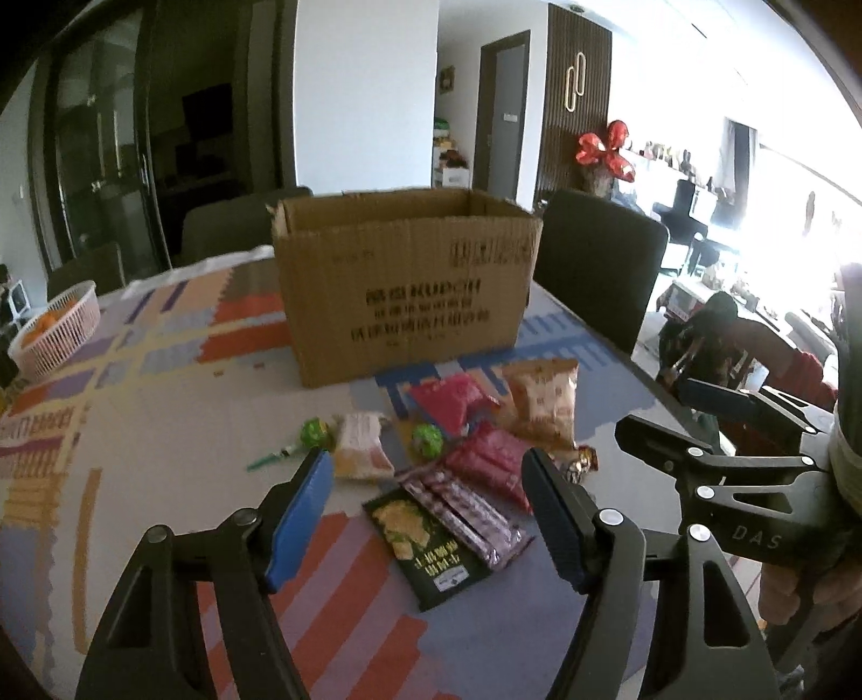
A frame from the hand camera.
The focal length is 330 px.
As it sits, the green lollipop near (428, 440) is 2.3cm tall.
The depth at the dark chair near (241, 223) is 67.4cm.
